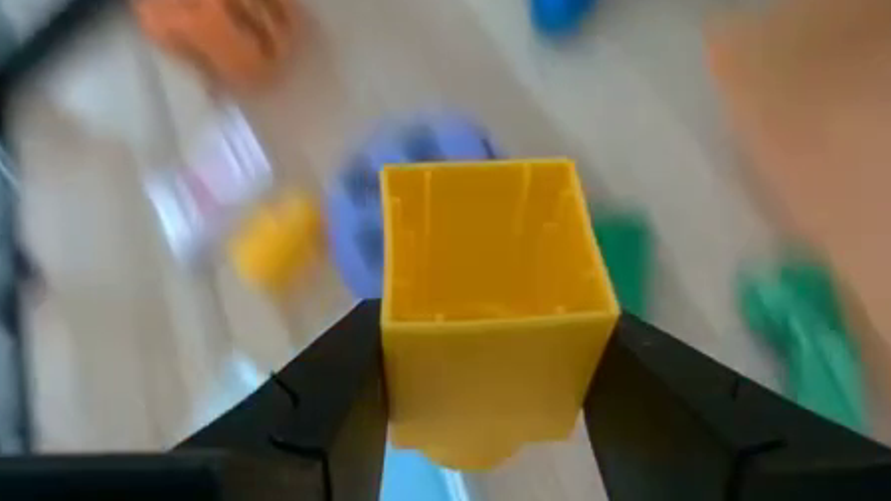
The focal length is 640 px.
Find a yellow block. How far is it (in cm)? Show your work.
Position in the image: (516, 217)
Edges: (494, 161), (504, 457)
Apparent size = sqrt((504 - 494)^2 + (457 - 161)^2) = 296 px
True size ≈ 5.0 cm
Distance from the camera = focal length * true size / apparent size = 640 * 5.0 / 296 = 10.8 cm
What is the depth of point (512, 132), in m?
0.36
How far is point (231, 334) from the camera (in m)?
0.40
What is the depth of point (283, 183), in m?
0.43
